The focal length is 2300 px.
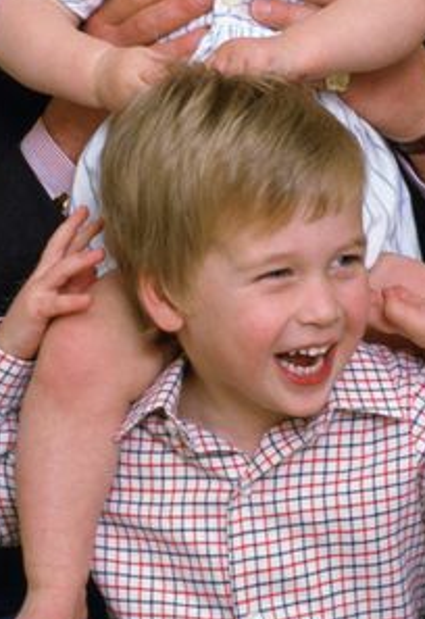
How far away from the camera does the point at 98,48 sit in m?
1.97

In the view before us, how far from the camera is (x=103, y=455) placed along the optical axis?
1941mm

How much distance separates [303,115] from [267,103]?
3cm

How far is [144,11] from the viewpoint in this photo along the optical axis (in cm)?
203

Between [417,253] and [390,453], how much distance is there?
0.22m

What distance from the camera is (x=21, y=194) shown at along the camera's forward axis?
7.01ft

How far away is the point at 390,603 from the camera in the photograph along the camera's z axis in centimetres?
198

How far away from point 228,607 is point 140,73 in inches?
17.8

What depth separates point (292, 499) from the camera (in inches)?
76.4

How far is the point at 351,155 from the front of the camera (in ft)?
6.14

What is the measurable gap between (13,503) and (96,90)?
38cm

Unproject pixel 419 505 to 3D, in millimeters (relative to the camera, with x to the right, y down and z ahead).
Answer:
(177, 167, 1977)

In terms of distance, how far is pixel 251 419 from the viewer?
1.94 metres

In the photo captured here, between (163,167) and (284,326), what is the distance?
160 mm

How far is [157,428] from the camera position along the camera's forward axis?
1.97 m

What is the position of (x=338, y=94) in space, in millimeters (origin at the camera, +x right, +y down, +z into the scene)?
(112, -191, 2047)

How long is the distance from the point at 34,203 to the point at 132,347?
0.24 metres

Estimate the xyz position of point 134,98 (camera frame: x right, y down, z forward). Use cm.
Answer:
(-6, -17, 190)
